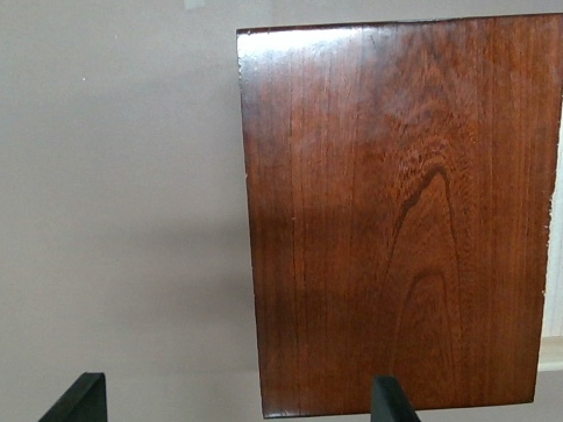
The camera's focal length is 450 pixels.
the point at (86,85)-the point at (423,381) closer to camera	The point at (423,381).
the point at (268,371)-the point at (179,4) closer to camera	The point at (268,371).
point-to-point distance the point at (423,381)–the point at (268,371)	5.6 in.
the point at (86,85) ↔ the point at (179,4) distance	5.9 in.
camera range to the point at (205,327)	24.3 in.
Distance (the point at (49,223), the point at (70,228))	1.1 in.
